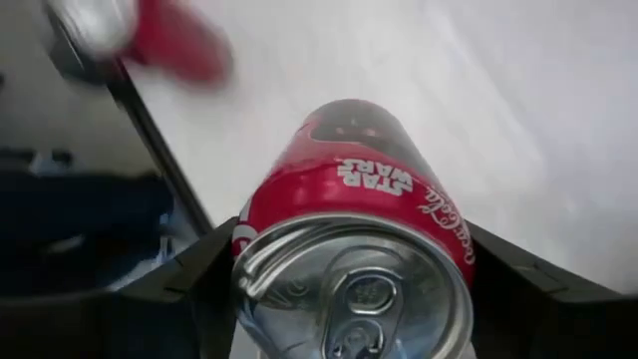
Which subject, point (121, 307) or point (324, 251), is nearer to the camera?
point (121, 307)

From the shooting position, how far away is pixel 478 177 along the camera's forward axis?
0.278 m

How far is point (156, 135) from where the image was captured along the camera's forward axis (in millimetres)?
340

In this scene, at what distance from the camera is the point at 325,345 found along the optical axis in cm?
7.5

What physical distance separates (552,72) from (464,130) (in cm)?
8.1

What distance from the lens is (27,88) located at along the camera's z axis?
134.6 centimetres

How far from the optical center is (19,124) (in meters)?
1.369

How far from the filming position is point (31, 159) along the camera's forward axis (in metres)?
1.322

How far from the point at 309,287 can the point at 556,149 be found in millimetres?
279

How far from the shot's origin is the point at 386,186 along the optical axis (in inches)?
2.83

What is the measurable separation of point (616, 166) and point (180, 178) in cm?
39.0

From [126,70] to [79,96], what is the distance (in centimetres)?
125.7

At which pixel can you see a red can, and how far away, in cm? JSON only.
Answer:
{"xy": [348, 189], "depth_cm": 7.1}

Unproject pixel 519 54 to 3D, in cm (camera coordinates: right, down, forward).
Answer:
(16.5, -10.3, 26.4)

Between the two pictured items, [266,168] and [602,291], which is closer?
[602,291]

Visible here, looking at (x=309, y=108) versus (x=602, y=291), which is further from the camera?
(x=309, y=108)

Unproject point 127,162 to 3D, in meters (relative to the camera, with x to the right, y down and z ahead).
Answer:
(-0.760, -0.067, 1.275)

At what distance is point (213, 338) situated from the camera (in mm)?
76
